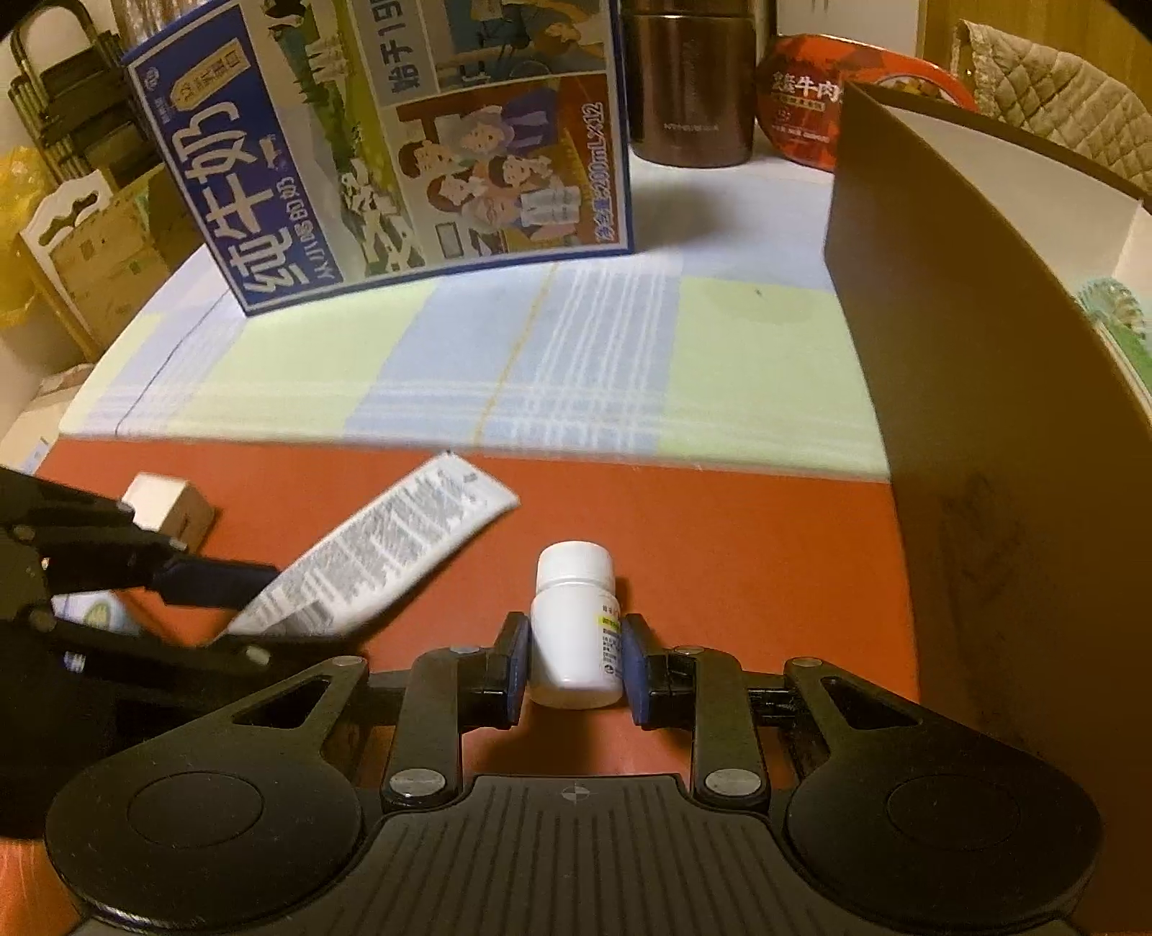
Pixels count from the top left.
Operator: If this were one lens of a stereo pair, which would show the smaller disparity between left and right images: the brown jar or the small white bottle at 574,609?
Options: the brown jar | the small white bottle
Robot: the brown jar
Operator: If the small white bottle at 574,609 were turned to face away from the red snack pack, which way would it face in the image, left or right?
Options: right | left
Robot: left
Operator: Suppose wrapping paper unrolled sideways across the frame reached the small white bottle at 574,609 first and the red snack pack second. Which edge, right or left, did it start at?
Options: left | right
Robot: left
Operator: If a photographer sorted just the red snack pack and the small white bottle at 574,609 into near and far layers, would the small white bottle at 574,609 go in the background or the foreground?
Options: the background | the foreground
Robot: the foreground
